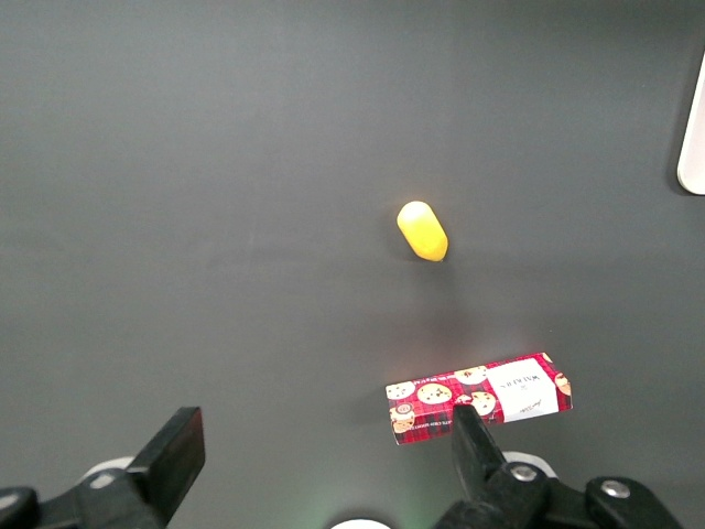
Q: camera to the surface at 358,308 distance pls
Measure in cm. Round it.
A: About 61 centimetres.
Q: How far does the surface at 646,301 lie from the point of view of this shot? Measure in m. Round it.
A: I'd say 0.61 metres.
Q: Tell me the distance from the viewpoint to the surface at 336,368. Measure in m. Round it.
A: Around 0.63 metres.
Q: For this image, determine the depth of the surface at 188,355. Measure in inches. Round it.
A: Around 25 inches.
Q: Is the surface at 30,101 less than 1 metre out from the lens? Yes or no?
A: Yes.
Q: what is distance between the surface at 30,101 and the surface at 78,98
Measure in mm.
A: It comes to 62 millimetres.
